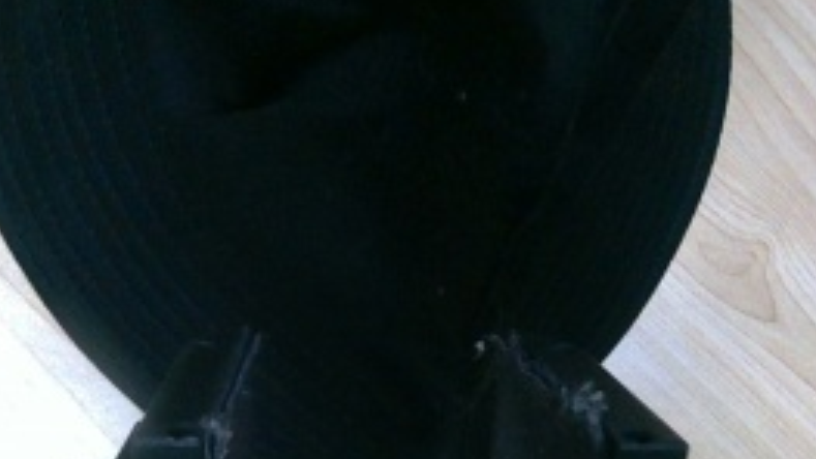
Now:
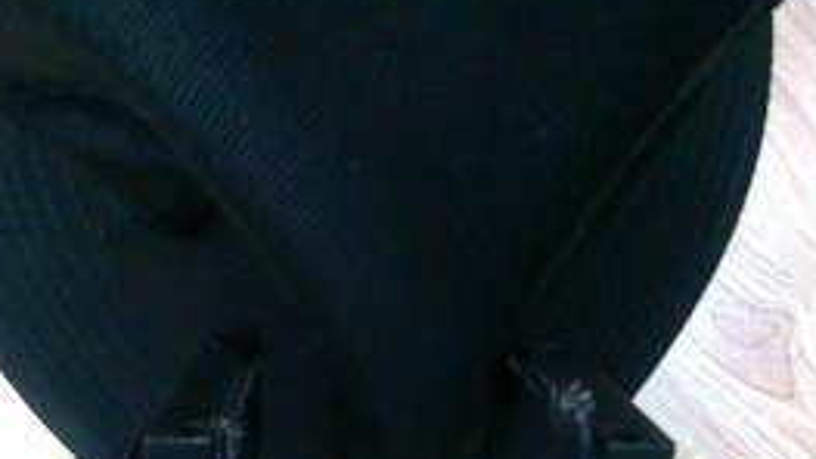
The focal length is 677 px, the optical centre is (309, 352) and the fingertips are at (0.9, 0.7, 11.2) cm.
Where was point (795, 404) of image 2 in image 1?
[777, 326]
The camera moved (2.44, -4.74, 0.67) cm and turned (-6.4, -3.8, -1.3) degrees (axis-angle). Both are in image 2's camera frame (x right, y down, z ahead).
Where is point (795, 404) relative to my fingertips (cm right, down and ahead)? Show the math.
Same point in image 1: (777, 326)
Lens distortion: small
Without the rotation = (777, 326) rotated by (6.4, 3.8, 1.3) degrees = (853, 258)
Shift in y = 258 − 404 = -146 px
Pixels from centre = 258 − 352 = -94 px
Depth = (focal length × move down − pixels from centre × move ahead) / shift = (677 × (-4.74) − (-94) × 0.67) / (-146) = (-3208.98 − (-62.98)) / (-146) = -3146 / (-146) = 21.5 cm
Right of the camera ≈ 15.6 cm
Down from the camera ≈ 1.7 cm
Offset = (right, down, depth) − fingertips = (15.6, 1.7, 21.5) − (0.9, 0.7, 11.2) = (14.7, 1.0, 10.3) cm
If I closed now, would that point be between the fingertips? no
